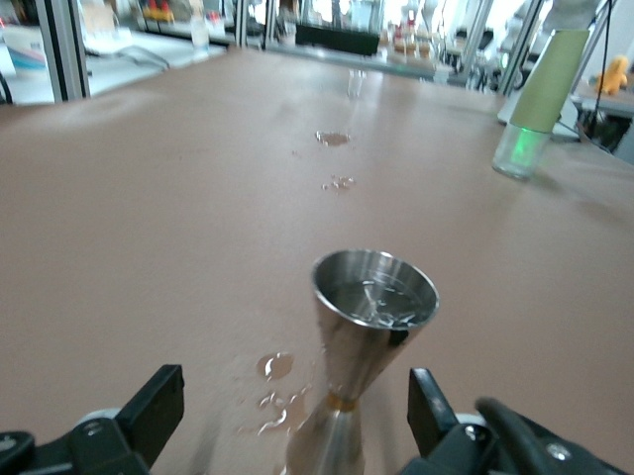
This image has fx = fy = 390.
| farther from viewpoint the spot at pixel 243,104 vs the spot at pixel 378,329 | the spot at pixel 243,104 |
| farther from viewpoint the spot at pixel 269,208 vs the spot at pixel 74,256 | the spot at pixel 269,208 |
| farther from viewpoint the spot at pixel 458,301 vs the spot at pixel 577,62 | the spot at pixel 577,62 |
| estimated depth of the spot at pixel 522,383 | 0.27 meters |
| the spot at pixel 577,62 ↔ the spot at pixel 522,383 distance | 0.56 meters |
